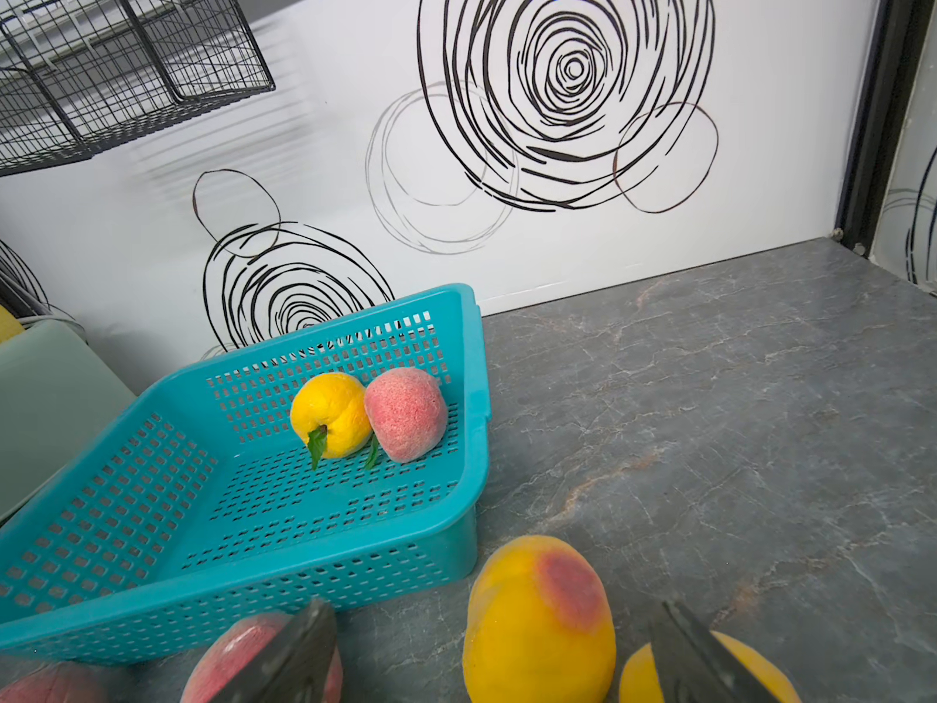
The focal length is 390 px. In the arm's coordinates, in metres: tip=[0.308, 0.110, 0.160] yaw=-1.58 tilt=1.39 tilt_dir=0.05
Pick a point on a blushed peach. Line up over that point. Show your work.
Blushed peach: at (543, 645)
Where the gripper would land: below the picture
Offset right in the picture: about -0.011 m
Offset up in the picture: about 0.017 m
Picture right, in the arm's axes = (cos(yaw), sin(yaw)) = (cos(-1.58), sin(-1.58)) = (-0.009, -1.000)
Picture up, in the arm's axes = (-sin(yaw), cos(yaw)) = (1.000, -0.009)
Move = offset right * picture right + offset up * picture up = -0.011 * (-0.009, -1.000) + 0.017 * (1.000, -0.009) = (0.017, 0.011) m
New position = tip + move = (0.308, 0.110) + (0.017, 0.011) = (0.325, 0.121) m
Distance to move = sqrt(0.017^2 + 0.011^2) = 0.02025 m
Lined up already (within 0.02 m)? 0.02025 >= 0.02, so no
